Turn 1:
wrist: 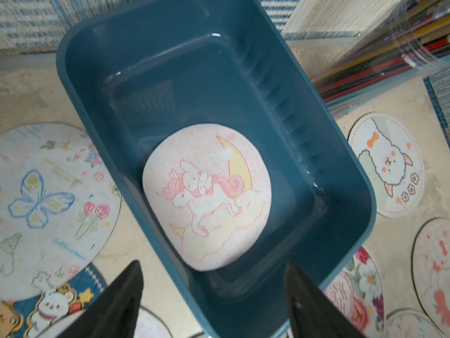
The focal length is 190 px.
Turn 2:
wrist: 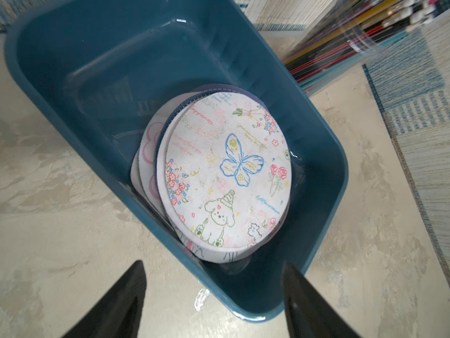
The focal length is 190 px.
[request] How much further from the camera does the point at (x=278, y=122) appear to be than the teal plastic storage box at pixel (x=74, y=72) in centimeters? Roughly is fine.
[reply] 9
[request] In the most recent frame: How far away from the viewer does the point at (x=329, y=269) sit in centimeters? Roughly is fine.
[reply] 31
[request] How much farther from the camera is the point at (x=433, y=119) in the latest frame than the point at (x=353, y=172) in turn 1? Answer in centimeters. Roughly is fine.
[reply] 18
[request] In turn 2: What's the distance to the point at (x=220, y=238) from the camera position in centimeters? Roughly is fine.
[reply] 21
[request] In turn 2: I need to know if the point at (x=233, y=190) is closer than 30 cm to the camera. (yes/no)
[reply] Yes
